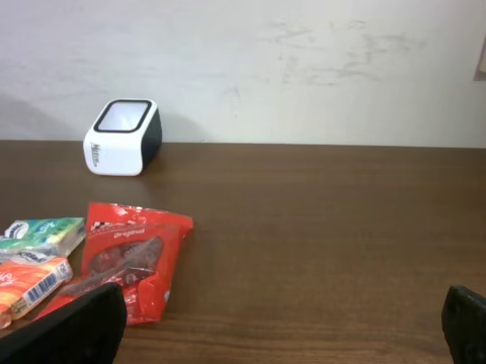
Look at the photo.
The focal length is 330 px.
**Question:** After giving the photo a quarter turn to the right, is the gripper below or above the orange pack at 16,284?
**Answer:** below

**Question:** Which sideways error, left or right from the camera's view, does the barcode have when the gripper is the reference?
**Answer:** left

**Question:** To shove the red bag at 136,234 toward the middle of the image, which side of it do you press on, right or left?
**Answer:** left

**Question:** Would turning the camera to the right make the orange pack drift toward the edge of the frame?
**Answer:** yes

